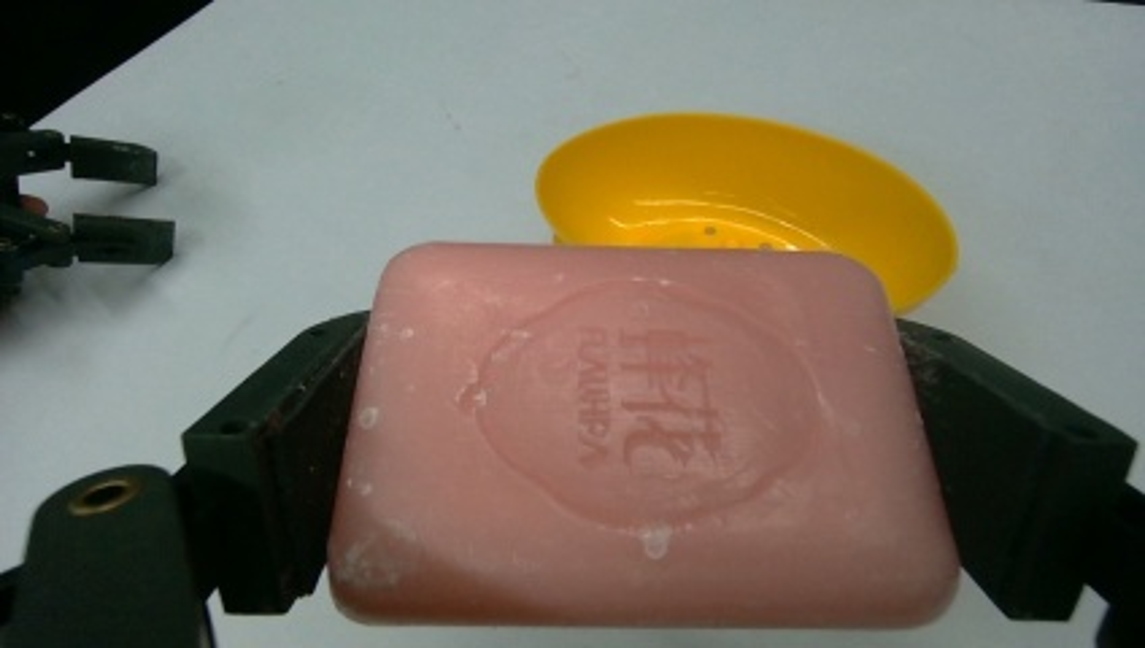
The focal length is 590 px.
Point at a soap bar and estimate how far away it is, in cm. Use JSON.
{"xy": [638, 460], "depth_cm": 7.0}
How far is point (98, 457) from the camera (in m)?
0.245
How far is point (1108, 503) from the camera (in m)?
0.063
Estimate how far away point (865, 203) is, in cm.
17.9
